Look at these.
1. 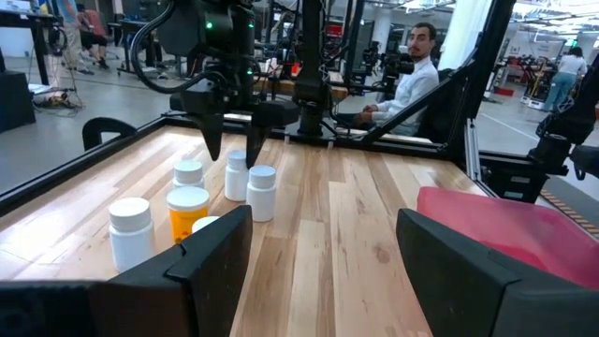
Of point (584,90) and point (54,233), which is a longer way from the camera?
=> Point (584,90).
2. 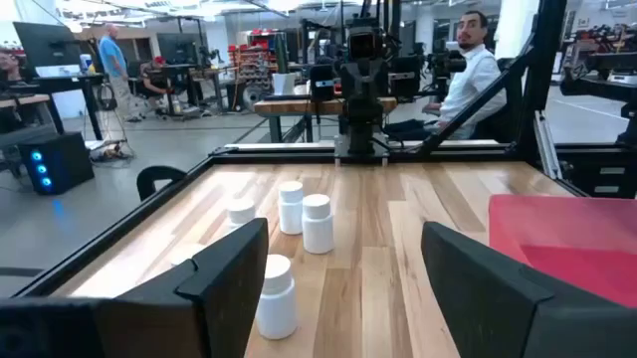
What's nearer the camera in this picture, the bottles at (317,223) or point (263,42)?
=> The bottles at (317,223).
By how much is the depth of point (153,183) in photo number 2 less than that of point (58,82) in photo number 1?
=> 304.2 cm.
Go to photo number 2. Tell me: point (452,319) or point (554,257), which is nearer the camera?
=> Point (452,319).
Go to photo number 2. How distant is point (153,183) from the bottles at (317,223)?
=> 42.9 cm.
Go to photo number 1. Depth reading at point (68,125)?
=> 301.2 cm.
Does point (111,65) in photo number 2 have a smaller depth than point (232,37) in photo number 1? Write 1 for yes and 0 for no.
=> 0
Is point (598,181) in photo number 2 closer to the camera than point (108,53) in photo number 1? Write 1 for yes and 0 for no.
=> 1
